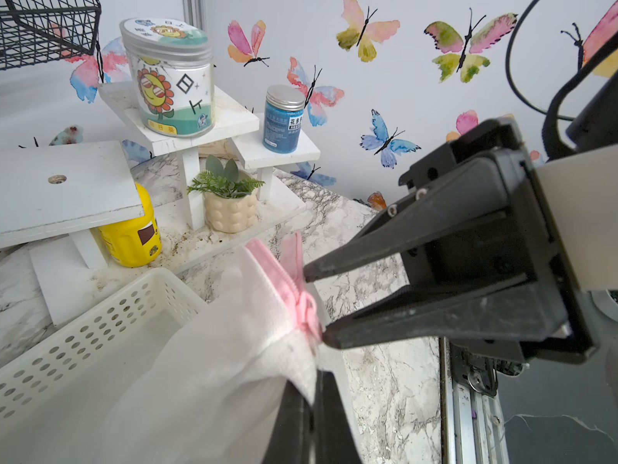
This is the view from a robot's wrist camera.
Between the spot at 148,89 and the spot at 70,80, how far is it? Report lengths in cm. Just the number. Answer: 32.3
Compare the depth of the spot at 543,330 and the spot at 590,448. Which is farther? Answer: spot at 590,448
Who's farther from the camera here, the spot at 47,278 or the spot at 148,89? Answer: spot at 47,278
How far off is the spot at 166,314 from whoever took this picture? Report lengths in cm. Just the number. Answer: 38.8
